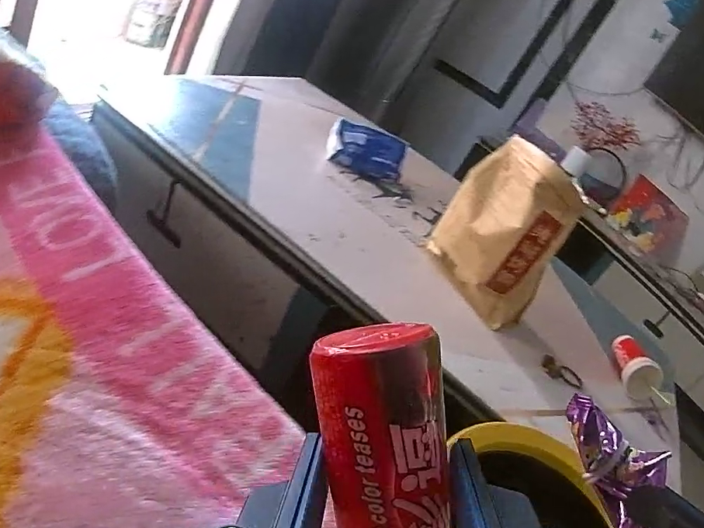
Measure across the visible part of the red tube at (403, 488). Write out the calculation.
Physical size ≈ 2.8 cm
Opposite edges: (332, 496), (449, 483)
Size in the image = √((449 - 332)² + (496 - 483)²) = 118 px
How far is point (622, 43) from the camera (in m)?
1.67
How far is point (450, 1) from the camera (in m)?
1.66
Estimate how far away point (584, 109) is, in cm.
173.8
